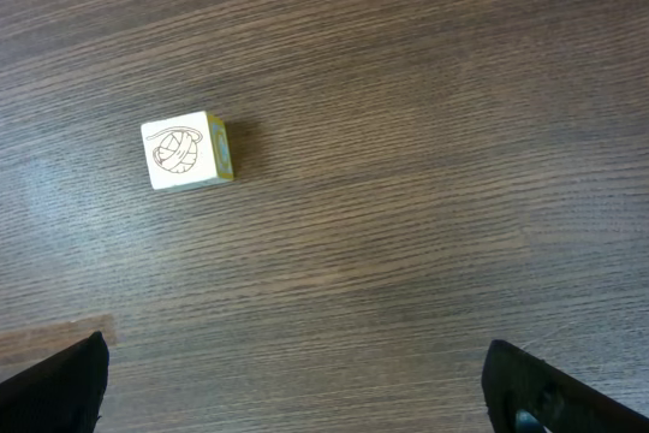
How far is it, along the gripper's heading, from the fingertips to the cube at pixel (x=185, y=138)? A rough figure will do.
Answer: 4 in.
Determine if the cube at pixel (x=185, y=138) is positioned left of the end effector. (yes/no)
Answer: Yes.
